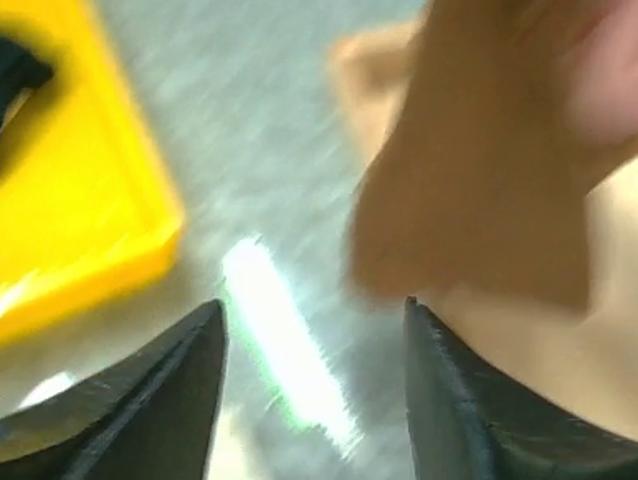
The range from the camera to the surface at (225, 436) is 0.40 m.
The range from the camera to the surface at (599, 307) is 0.44 m.
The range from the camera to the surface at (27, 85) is 0.50 m.
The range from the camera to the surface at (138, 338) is 0.43 m.
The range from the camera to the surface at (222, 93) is 0.53 m.
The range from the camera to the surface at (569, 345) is 0.42 m.
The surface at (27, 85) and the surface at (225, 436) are 0.31 m apart.
